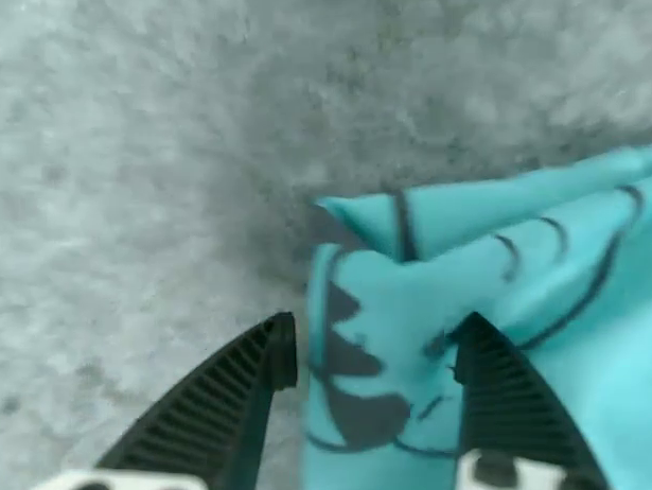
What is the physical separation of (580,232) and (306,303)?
73 mm

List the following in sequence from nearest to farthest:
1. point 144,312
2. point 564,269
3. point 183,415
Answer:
point 183,415
point 564,269
point 144,312

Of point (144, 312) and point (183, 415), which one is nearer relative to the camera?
point (183, 415)

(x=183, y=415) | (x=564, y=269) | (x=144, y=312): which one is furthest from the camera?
(x=144, y=312)

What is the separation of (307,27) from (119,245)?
7.8cm

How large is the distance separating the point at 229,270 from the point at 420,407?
6.5 centimetres

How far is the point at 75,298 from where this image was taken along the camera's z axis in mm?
137

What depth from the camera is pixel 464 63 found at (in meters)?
0.127

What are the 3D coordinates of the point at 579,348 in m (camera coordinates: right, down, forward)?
(0.063, 0.026, 0.120)

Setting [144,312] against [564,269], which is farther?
[144,312]

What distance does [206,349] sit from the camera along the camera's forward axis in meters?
0.141

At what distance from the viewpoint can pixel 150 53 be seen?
0.125 m

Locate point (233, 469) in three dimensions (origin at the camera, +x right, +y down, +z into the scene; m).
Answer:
(-0.016, 0.038, 0.081)

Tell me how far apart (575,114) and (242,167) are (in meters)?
0.091

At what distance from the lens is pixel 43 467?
0.147 m

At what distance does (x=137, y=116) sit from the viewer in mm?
128

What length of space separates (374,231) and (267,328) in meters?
0.037

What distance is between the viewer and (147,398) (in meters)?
0.143

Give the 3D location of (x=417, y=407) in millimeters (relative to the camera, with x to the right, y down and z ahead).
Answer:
(25, 44, 129)

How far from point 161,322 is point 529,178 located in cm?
10.9

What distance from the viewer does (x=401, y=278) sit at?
0.387ft

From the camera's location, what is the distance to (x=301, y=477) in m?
0.149
